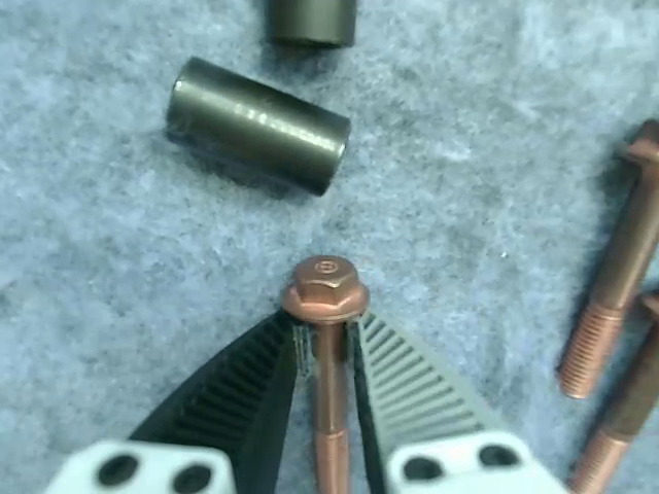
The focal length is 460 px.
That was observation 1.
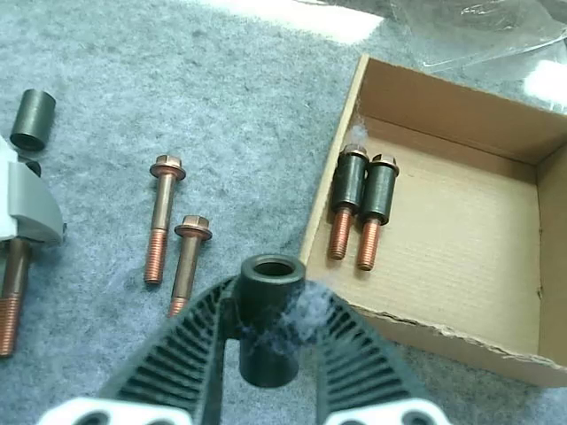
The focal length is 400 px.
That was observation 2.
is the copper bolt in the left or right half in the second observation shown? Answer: left
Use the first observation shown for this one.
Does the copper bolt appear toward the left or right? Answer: right
